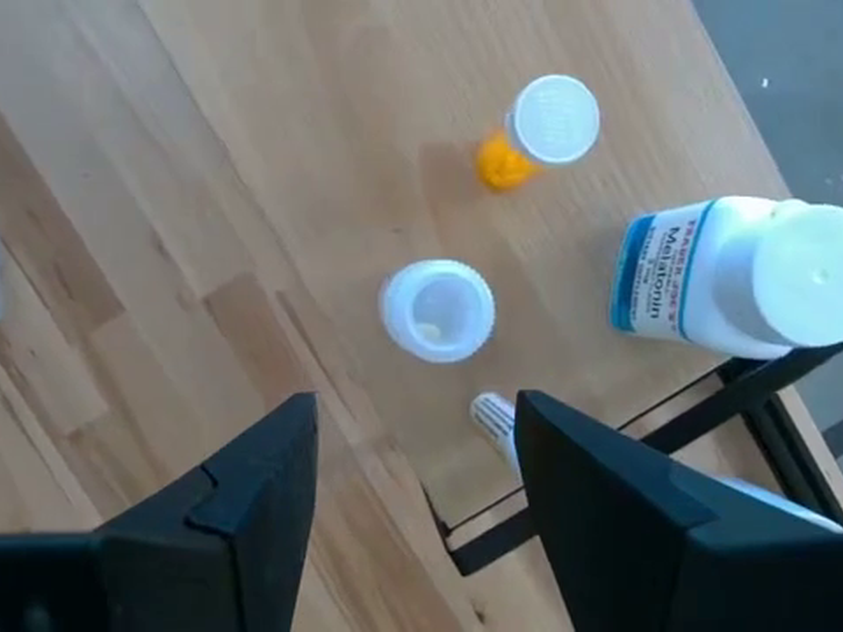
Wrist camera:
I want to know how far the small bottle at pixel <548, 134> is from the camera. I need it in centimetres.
17.0

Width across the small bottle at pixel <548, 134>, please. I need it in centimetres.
2.3

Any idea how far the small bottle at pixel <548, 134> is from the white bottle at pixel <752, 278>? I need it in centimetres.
6.9

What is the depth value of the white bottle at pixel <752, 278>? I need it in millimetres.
152

